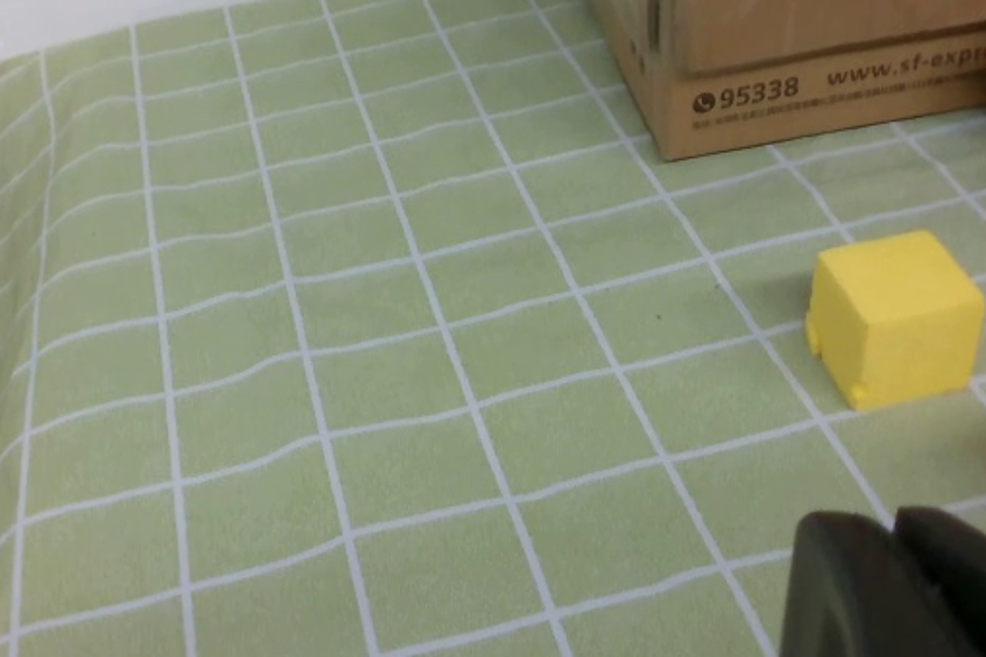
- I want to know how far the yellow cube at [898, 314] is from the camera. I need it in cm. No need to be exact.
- 35cm, roughly.
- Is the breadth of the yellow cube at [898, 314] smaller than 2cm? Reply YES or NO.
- NO.
